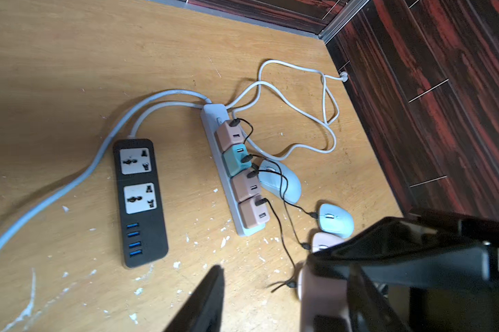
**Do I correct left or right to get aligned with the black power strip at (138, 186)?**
Left

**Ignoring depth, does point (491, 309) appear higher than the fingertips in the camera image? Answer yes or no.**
No

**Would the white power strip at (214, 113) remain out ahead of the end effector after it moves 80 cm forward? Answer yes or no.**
No

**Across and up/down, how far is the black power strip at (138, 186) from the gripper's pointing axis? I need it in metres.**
Left by 0.191 m, down by 0.100 m

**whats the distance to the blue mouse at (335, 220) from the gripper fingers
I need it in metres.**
0.436 m

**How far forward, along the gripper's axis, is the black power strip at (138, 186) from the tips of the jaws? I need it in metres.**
0.191 m

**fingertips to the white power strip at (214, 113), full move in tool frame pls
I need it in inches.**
Left by 4.8 in, down by 2.3 in, forward by 13.5 in

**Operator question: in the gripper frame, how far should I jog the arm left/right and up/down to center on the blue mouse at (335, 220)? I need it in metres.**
Right by 0.119 m, down by 0.277 m

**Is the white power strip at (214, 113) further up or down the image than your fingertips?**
Up

